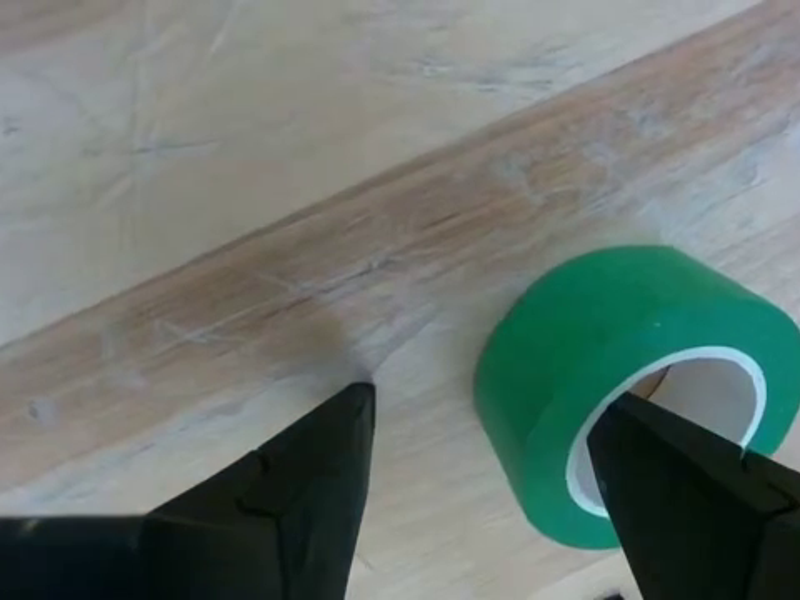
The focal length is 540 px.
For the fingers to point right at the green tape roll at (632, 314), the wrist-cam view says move up.
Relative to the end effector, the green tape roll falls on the right.
